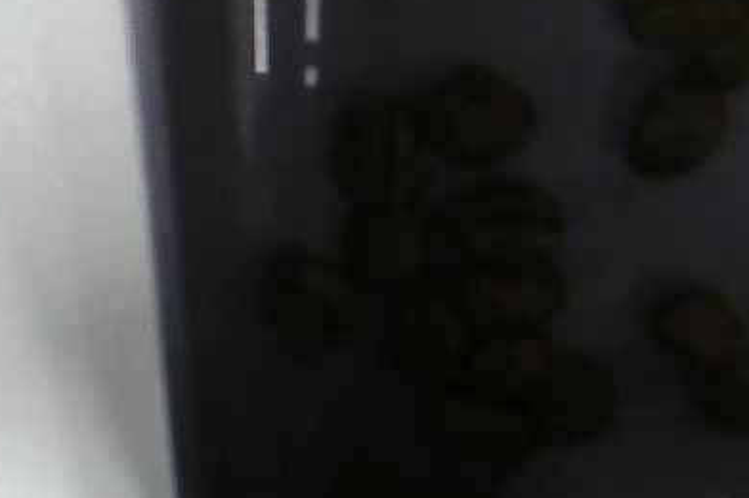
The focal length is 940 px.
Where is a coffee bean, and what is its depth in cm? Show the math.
Location: (476, 117)
Edges: (436, 85), (514, 153)
Size in the image = √((514 − 436)² + (153 − 85)²) = 103 px
Real size ≈ 1.0 cm
Depth = focal length × real size ÷ size in the image = 940 × 1.0 ÷ 103 = 9.1 cm
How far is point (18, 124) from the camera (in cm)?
9.4
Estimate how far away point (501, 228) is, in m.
0.101
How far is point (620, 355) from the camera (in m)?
0.110
